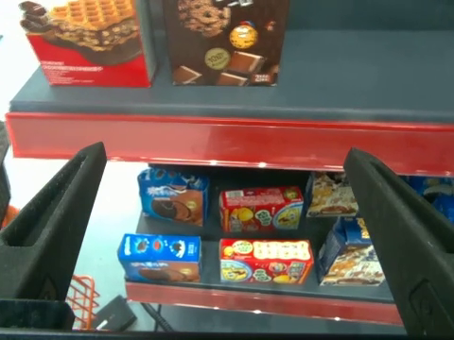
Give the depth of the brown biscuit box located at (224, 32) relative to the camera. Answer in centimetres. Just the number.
23.3
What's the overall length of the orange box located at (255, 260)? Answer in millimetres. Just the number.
151
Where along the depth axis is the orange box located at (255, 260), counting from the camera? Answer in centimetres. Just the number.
50.7
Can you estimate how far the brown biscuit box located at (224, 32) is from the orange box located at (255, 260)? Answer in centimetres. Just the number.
37.7
